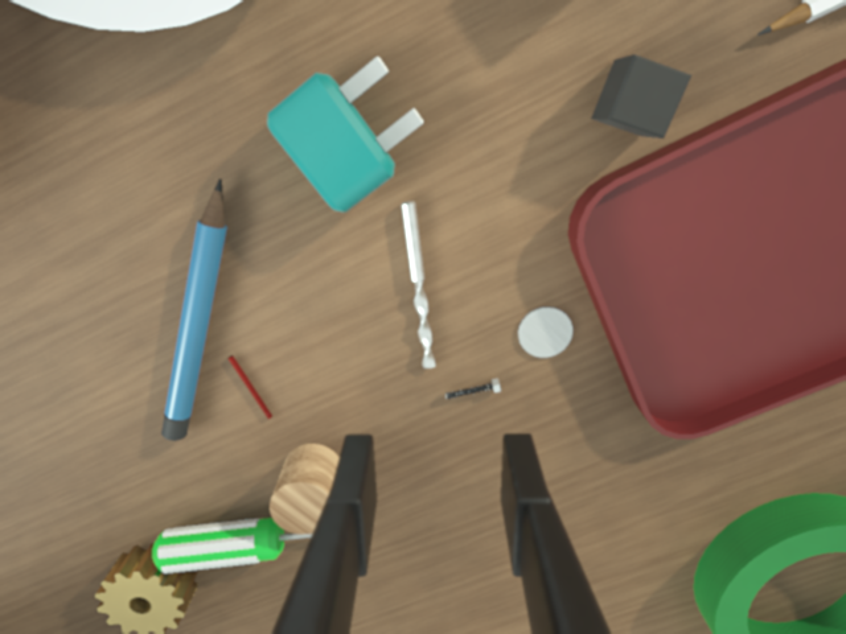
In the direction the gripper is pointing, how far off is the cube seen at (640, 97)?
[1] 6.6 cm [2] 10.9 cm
[2]
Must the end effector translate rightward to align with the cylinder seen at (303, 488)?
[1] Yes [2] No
[2]
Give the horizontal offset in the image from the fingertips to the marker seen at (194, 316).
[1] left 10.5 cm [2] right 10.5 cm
[1]
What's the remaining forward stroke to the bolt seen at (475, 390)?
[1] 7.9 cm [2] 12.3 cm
[2]
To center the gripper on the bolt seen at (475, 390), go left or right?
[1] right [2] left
[1]
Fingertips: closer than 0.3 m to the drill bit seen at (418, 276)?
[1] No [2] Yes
[2]
